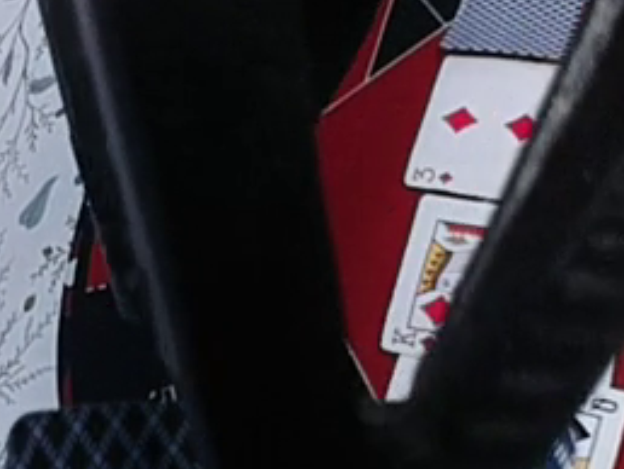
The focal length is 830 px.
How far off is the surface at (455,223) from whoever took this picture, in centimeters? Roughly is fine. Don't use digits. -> thirty centimetres
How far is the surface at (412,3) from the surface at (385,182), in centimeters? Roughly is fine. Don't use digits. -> nine centimetres
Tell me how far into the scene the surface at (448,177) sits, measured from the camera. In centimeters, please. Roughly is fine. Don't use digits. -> thirty-one centimetres
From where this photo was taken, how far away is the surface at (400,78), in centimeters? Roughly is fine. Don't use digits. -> thirty-four centimetres
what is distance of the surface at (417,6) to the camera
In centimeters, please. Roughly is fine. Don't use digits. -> thirty-five centimetres
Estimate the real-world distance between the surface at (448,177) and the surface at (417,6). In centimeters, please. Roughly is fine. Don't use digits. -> nine centimetres
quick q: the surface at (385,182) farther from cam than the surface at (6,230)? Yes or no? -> no
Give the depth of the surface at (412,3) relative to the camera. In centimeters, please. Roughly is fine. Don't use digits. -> thirty-six centimetres
